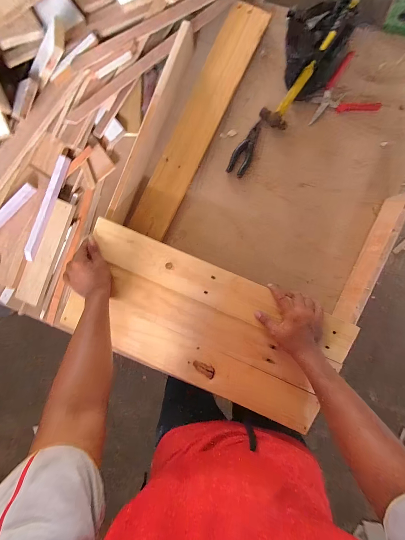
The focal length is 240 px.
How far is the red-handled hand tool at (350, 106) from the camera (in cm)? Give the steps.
Edge pixels: (308, 123), (381, 107)
Real size across the view ~ 18.5 cm
Size in pixels = sqrt((381 - 308)**2 + (123 - 107)**2) = 75 px
Distance = focal length * real size / size in pixels = 240 * 18.5 / 75 = 59.2 cm
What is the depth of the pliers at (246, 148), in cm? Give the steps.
Edge pixels: (261, 120), (237, 176)
Real size across the view ~ 16.0 cm
Size in pixels = sqrt((261 - 237)**2 + (176 - 120)**2) = 61 px
Distance = focal length * real size / size in pixels = 240 * 16.0 / 61 = 63.0 cm
